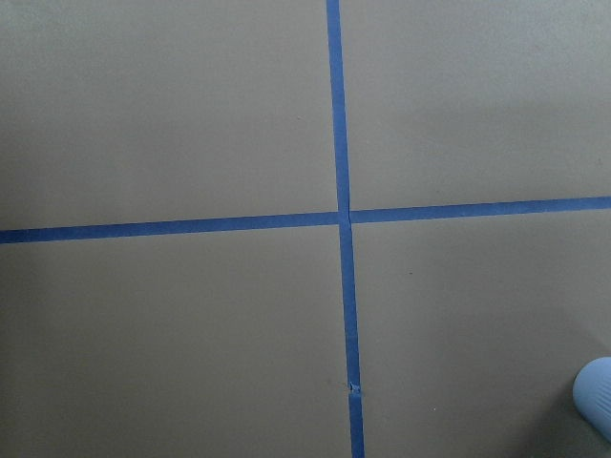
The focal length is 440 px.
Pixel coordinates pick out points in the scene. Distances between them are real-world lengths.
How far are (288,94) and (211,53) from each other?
67 millimetres

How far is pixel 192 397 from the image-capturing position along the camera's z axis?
1.134 ft

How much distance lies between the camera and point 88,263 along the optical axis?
342 mm

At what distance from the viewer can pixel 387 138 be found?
0.349m

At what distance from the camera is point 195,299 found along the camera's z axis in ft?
1.132

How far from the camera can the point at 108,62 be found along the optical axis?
0.341 m

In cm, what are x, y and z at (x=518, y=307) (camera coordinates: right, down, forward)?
(16.9, 6.1, 35.3)

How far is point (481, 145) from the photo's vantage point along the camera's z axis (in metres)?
0.351

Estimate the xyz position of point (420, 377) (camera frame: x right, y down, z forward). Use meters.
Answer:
(0.091, 0.115, 0.351)

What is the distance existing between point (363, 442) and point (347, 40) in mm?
316

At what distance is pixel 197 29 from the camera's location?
0.343m

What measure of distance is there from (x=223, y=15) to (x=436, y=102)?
0.587ft

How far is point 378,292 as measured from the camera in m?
0.350

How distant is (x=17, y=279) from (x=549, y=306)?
0.417 metres

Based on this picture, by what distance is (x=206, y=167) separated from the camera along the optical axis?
344 mm

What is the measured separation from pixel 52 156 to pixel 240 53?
0.539 feet

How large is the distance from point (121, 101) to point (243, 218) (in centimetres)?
13.0

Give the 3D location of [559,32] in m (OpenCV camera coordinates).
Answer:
(0.202, -0.158, 0.352)
